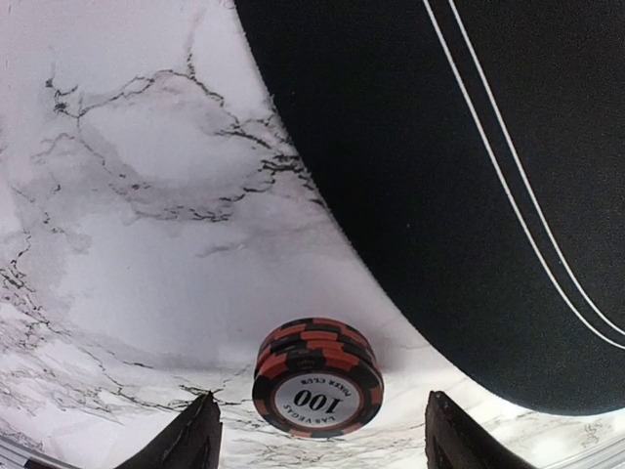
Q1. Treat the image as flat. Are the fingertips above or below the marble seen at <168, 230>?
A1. below

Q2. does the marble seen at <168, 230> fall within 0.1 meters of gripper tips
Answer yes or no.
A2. yes

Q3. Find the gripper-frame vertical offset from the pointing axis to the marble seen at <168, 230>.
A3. up by 0.052 meters

